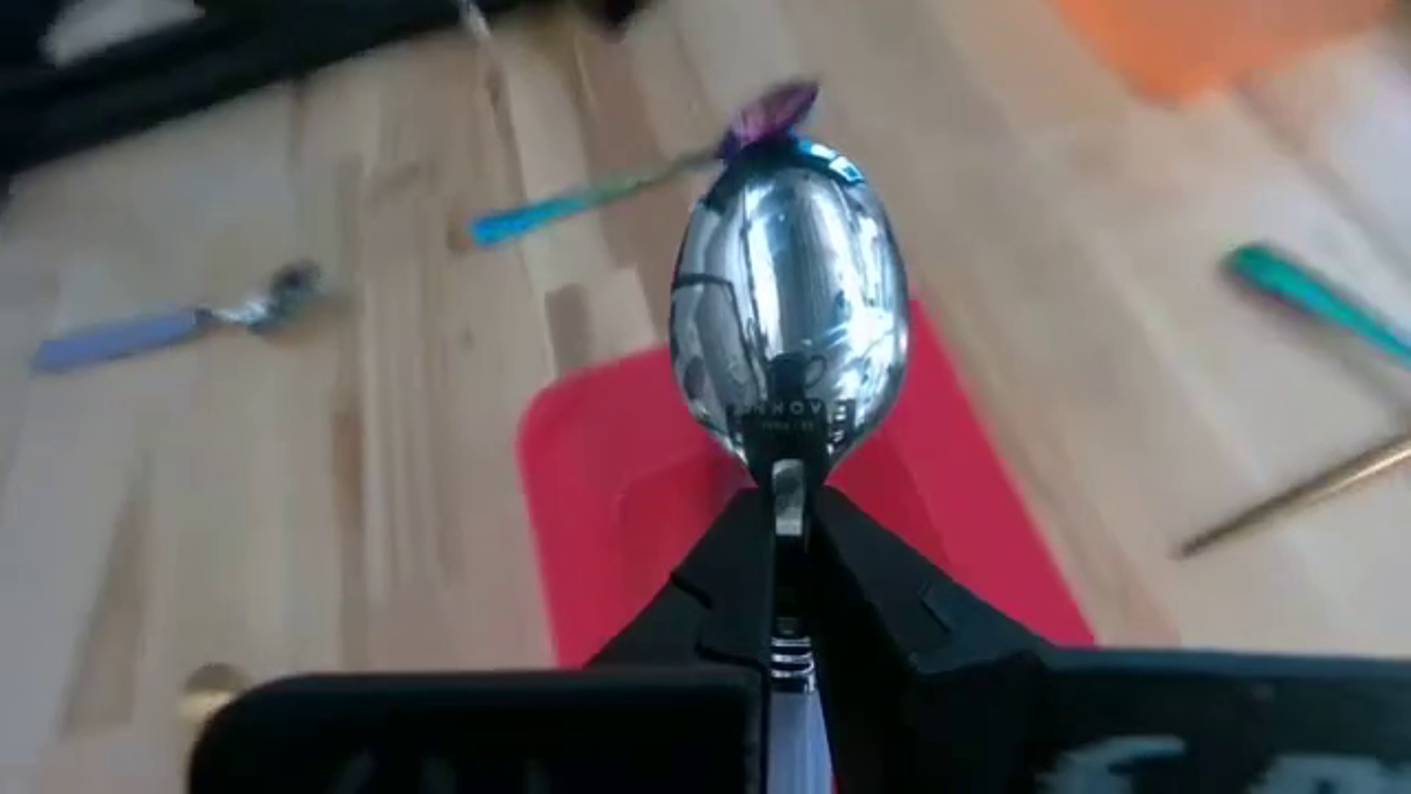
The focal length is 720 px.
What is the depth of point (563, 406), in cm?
22.2
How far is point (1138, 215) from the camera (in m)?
0.288
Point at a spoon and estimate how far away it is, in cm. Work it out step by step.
Position in the image: (781, 106)
Opposite edges: (477, 244), (816, 94)
Span in pixels = √((816 - 477)² + (244 - 94)²) = 371 px
Actual span ≈ 17.3 cm
Distance = focal length · actual span / span in pixels = 720 · 17.3 / 371 = 33.6 cm
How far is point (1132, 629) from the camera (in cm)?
22.1
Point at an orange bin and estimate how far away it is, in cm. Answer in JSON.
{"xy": [1182, 45], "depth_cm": 31.4}
